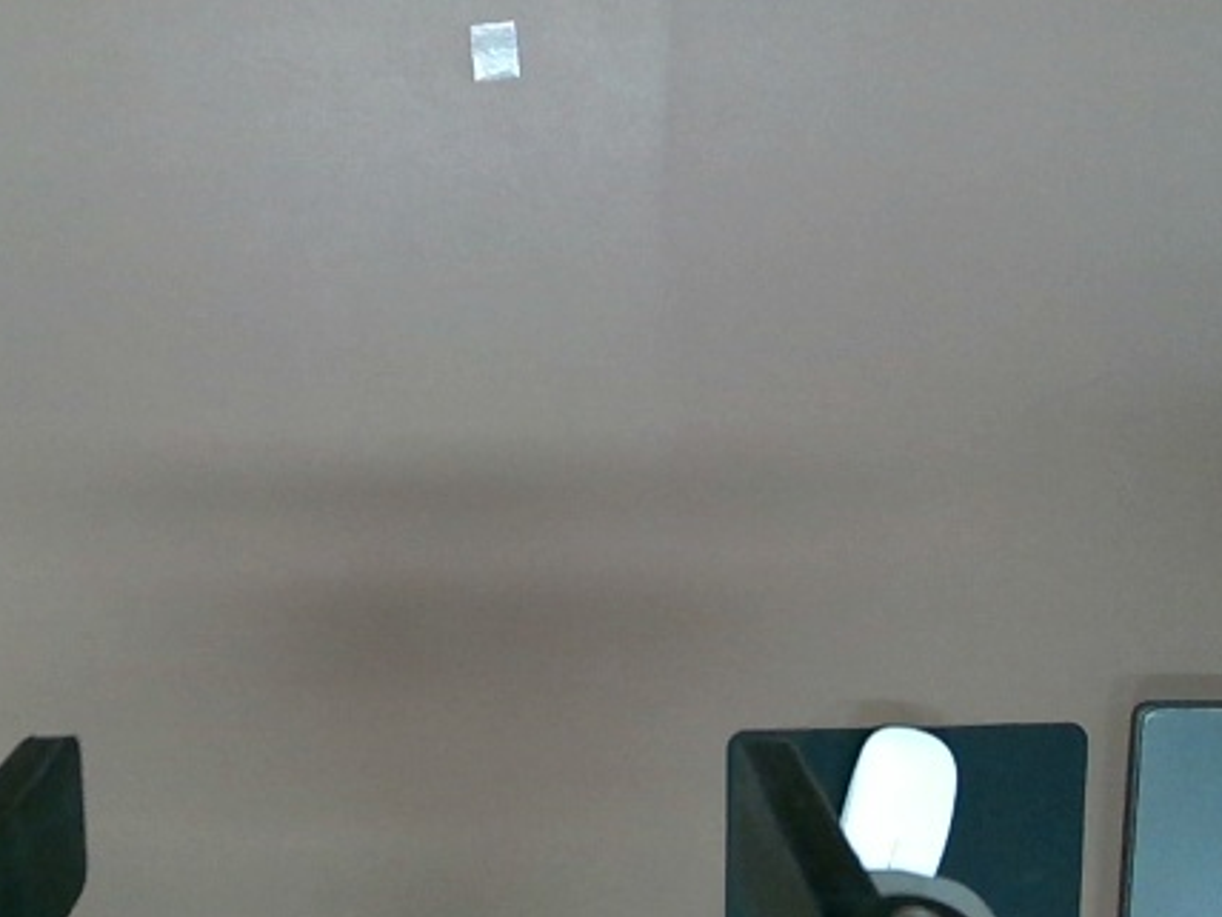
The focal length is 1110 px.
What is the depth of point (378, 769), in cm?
63.5
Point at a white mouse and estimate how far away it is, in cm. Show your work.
Position in the image: (906, 778)
Opposite edges: (889, 870), (909, 728)
Size in pixels = √((909 − 889)² + (870 − 728)²) = 143 px
Physical size ≈ 8.1 cm
Depth = focal length × physical size / size in pixels = 1110 × 8.1 / 143 = 62.9 cm
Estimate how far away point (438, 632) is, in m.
0.625
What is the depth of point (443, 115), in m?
0.590
